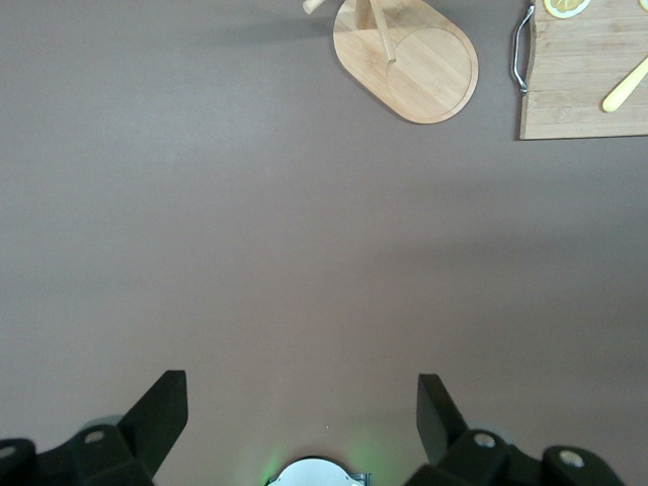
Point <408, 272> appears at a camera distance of 63.2 centimetres.
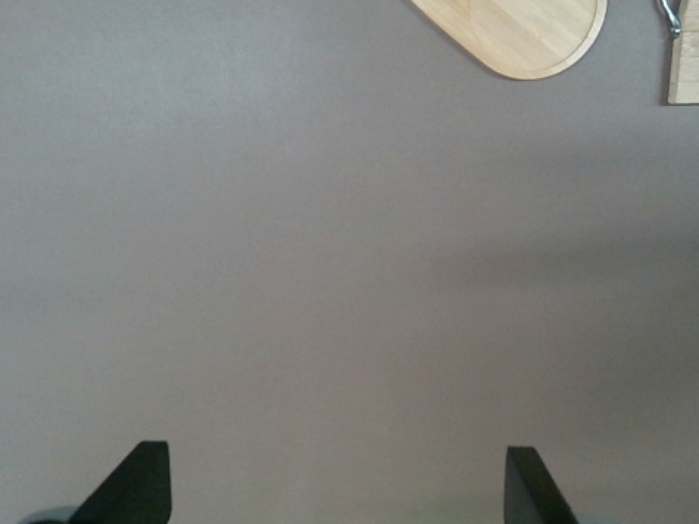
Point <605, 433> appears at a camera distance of 64.3 centimetres.
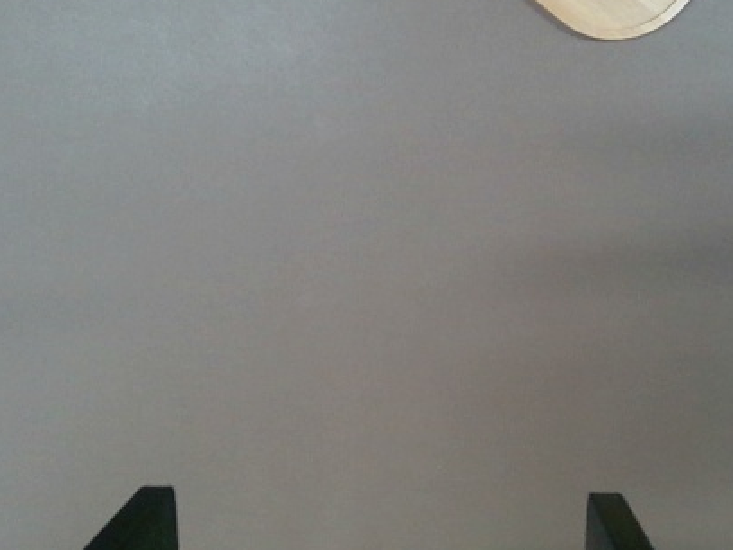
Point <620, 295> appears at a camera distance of 59.3 centimetres.
